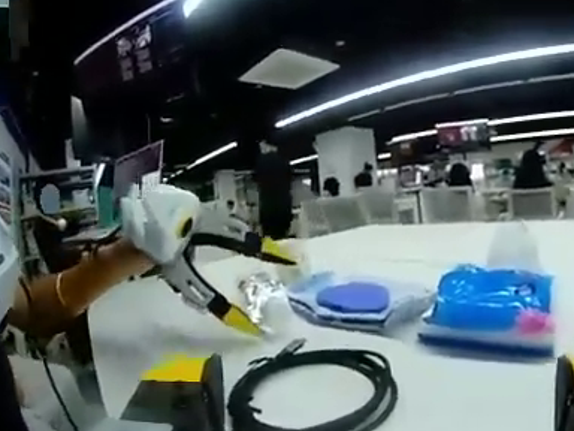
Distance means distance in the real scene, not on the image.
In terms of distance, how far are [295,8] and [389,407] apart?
12.459ft

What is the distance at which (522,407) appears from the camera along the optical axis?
137 millimetres

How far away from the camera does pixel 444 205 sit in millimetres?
2944

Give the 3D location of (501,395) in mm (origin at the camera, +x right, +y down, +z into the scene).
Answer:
(140, 131, 158)

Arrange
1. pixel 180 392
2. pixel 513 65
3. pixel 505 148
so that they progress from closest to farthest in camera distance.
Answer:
pixel 180 392, pixel 513 65, pixel 505 148

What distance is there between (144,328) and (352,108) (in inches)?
214.19

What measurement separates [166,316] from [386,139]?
5346mm

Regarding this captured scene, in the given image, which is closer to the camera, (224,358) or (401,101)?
(224,358)

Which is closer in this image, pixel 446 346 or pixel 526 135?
pixel 446 346

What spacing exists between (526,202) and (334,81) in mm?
3598

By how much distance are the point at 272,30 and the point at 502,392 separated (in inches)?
163.14

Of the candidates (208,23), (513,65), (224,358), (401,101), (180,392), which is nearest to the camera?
(180,392)

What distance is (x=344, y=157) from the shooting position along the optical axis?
5281 millimetres

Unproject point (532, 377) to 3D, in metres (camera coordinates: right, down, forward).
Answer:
(0.175, 0.127, 0.161)

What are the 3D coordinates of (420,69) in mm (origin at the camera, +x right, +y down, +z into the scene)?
(1906, -2265, 4148)

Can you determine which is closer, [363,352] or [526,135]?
[363,352]

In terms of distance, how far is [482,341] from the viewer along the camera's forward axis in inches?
8.85

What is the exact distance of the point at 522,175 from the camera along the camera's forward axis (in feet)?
8.602

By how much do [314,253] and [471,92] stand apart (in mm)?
5141

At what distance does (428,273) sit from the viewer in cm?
50.7

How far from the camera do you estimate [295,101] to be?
209.87 inches

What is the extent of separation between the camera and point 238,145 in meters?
5.682

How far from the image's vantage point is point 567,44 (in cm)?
261.2
